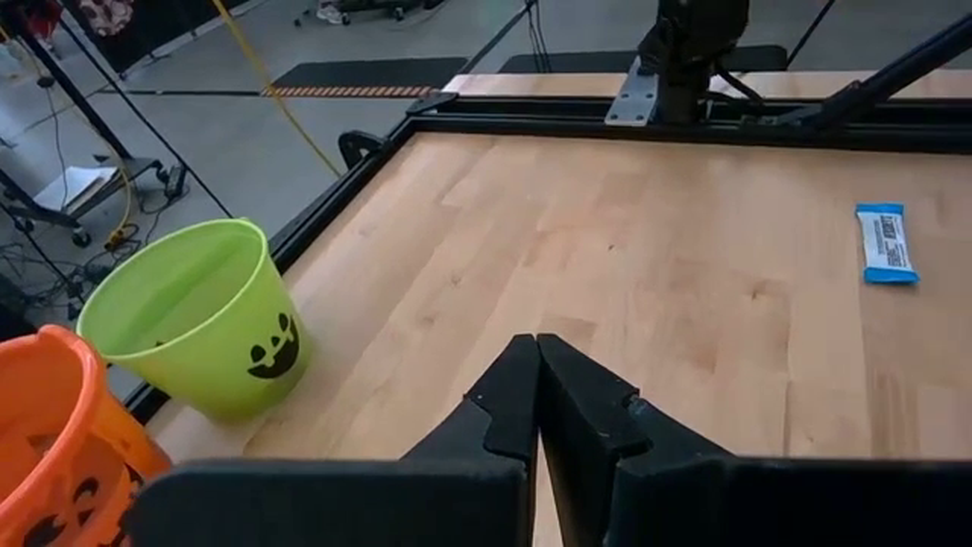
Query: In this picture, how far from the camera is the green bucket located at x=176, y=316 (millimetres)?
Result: 436 millimetres
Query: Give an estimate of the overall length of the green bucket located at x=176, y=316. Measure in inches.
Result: 6.5 inches
